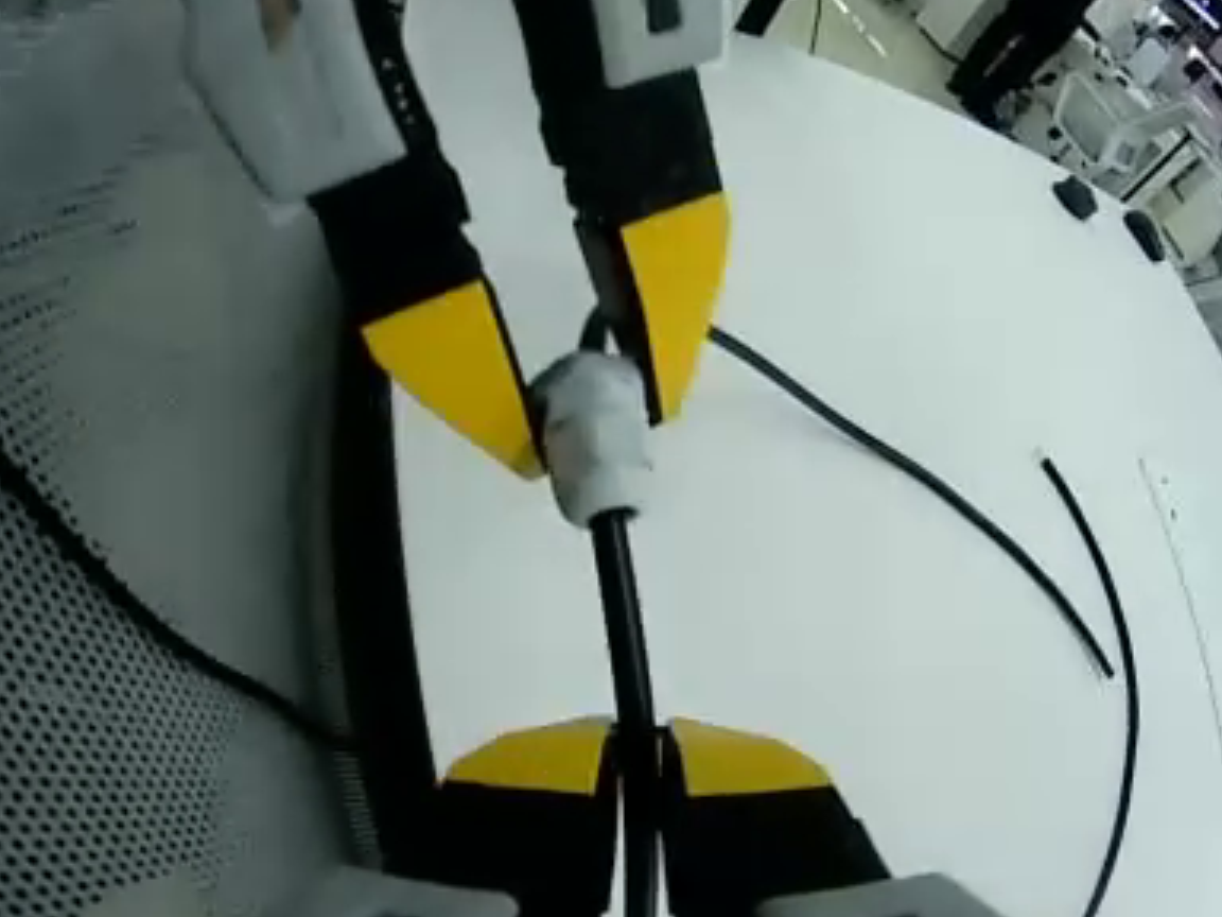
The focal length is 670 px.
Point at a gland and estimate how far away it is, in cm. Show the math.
Pixel: (590, 434)
Opposite edges: (539, 445), (646, 427)
Size in pixels = √((646 - 539)² + (445 - 427)²) = 109 px
Actual size ≈ 1.9 cm
Distance = focal length × actual size / size in pixels = 670 × 1.9 / 109 = 11.7 cm
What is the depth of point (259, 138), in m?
0.075
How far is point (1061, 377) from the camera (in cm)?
46.8
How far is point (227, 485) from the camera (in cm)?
20.2
